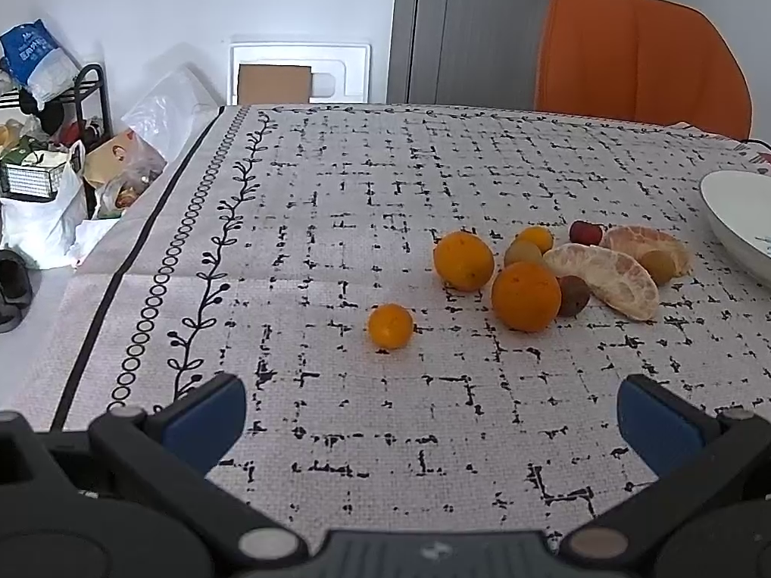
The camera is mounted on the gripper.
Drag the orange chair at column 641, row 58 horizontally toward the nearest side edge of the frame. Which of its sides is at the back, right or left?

left

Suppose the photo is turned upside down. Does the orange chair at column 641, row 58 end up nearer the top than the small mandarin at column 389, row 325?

no

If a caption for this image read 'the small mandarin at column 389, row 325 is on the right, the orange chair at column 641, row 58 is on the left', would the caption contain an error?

yes

